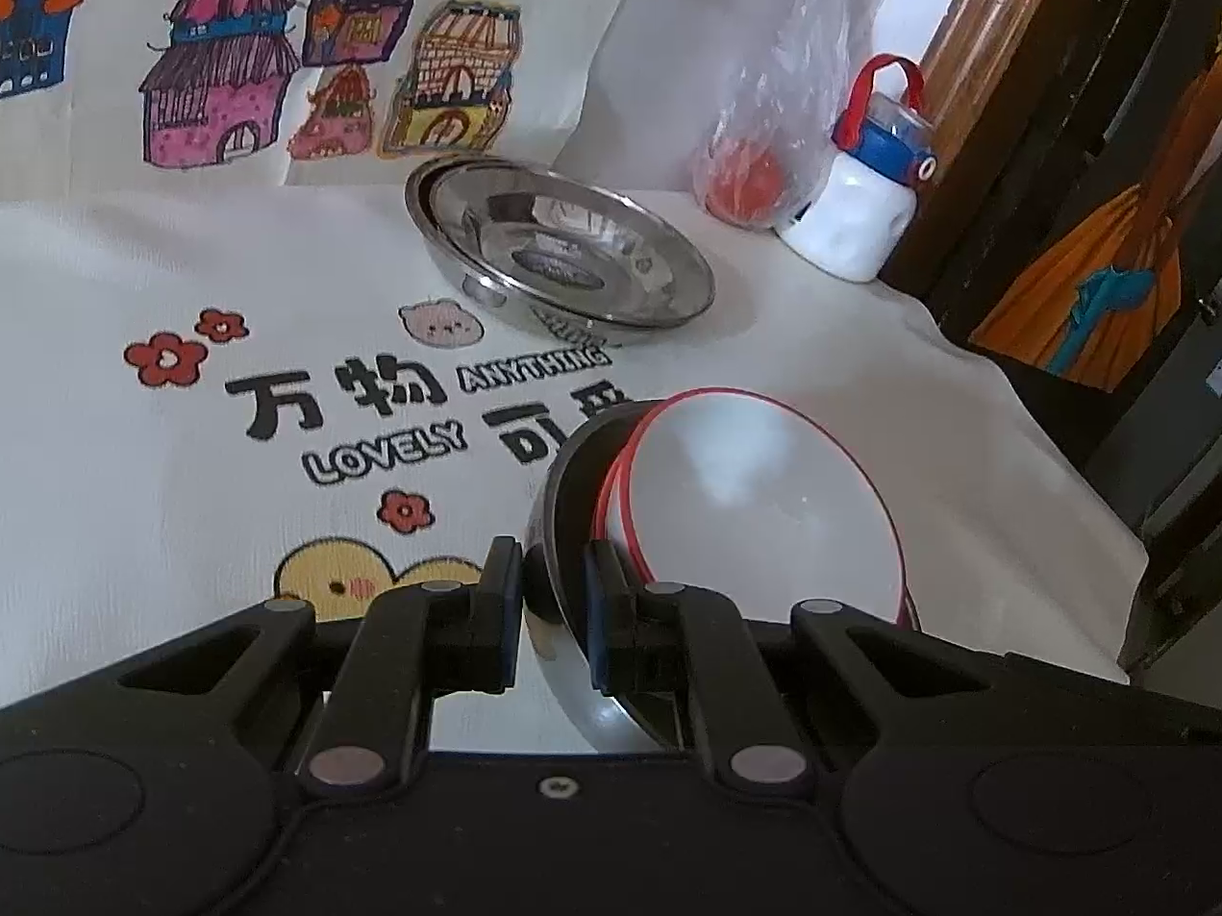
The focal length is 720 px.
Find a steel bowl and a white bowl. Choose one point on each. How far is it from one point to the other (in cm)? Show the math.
Steel bowl: pixel (563, 259), depth ≈ 40.4 cm
White bowl: pixel (735, 497), depth ≈ 19.6 cm
Offset in the image plane ≈ 11.3 cm
Depth offset = 40.4 - 19.6 = 20.8 cm
Distance = √(offset in the image plane² + depth offset²) = √(11.3² + 20.8²) = 23.7 cm
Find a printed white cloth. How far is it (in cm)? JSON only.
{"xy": [78, 428], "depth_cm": 20.3}
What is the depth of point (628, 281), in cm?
40.5
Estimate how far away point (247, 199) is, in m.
0.342
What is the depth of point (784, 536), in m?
0.191
